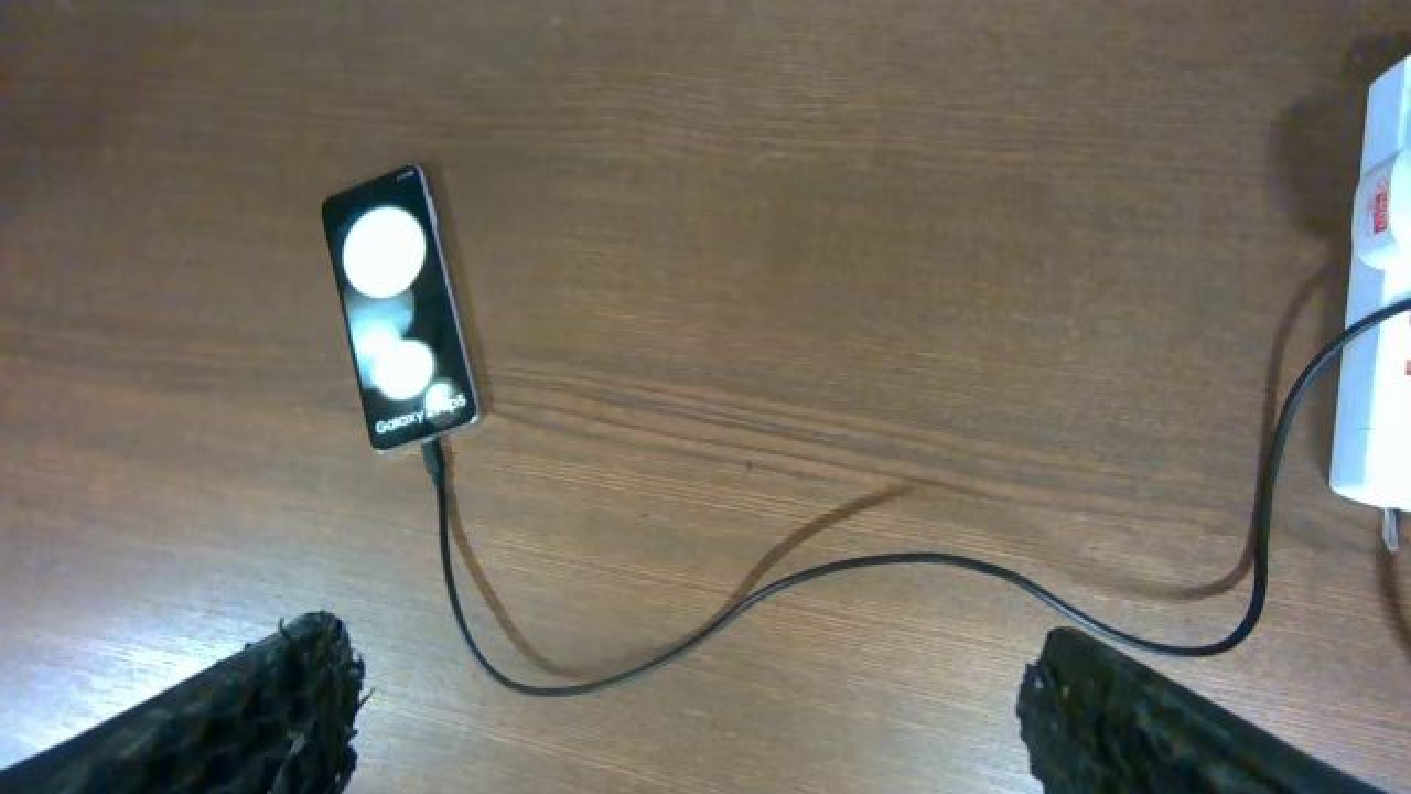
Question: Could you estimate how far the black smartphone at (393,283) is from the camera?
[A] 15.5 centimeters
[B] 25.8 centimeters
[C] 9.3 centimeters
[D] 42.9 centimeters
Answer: [D]

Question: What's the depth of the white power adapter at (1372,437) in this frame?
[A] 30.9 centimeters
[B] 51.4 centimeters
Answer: [A]

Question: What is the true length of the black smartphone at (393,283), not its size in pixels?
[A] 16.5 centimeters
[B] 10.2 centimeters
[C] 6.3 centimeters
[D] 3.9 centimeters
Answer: [A]

